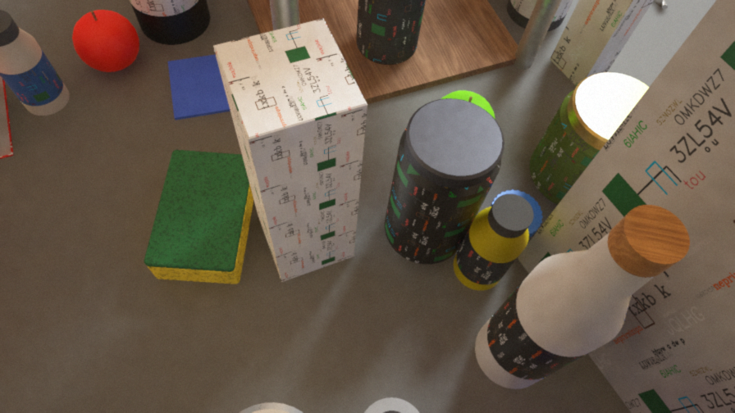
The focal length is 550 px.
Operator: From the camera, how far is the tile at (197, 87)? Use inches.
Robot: 22.0
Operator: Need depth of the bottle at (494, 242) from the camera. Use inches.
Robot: 15.9
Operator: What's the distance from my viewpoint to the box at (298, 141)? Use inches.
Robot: 11.8
